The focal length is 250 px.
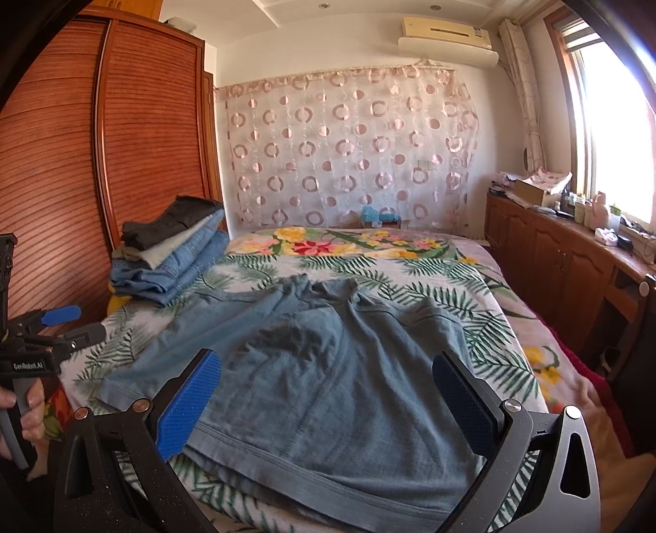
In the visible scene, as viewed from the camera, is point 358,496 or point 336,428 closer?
point 358,496

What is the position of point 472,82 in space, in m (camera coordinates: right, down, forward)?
(1.172, -1.605, 1.350)

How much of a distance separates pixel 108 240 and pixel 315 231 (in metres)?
1.065

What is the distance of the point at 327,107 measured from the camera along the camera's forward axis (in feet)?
5.693

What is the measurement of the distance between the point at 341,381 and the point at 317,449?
6.4 centimetres

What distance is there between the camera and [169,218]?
0.428 metres

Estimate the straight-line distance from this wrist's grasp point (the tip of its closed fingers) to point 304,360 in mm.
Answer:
102

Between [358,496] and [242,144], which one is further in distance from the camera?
[242,144]

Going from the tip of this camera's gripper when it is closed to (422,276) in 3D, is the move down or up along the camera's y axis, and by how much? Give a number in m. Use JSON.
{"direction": "up", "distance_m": 0.045}

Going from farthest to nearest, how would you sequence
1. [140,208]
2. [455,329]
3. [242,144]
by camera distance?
[242,144], [140,208], [455,329]

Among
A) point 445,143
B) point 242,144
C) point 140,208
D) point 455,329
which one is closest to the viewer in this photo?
point 455,329

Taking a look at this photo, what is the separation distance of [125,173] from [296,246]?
0.868 metres

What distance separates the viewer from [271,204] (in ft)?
7.201

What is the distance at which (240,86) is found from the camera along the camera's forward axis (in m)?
1.742

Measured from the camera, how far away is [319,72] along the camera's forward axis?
63.02 inches

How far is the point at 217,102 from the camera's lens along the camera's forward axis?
6.012 feet

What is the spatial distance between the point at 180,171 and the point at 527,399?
55.75 inches

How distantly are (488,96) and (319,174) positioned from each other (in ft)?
5.334

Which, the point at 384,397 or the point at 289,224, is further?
the point at 289,224

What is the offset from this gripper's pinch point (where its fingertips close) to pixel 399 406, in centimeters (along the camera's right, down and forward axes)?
(5.3, 5.5, 4.2)

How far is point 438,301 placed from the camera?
30.1 cm

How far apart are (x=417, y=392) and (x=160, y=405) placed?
17.6cm

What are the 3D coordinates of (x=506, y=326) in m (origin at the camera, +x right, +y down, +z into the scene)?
(0.203, 0.050, 0.238)

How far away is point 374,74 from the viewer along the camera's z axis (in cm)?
153.2

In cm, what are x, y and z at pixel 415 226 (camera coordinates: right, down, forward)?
(73.0, -45.3, 198.8)

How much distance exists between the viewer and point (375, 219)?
195.7 cm

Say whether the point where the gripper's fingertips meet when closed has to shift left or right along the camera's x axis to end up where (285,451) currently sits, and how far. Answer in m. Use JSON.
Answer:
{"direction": "left", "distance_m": 0.028}
